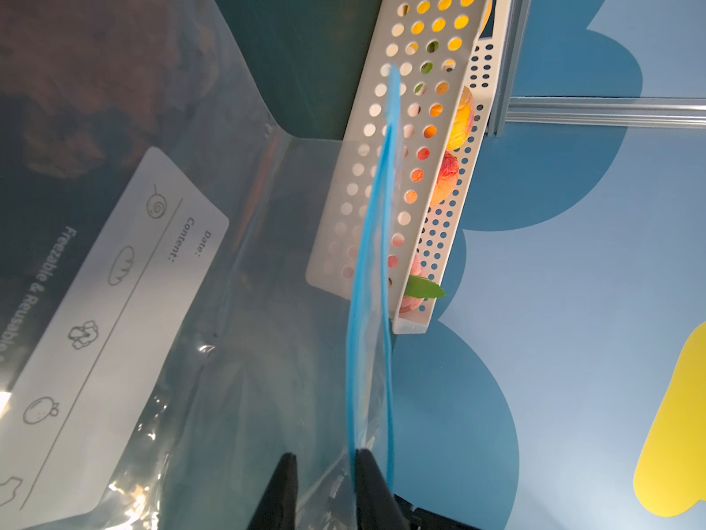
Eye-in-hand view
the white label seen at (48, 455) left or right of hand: left
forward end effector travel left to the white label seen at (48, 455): 0.006 metres
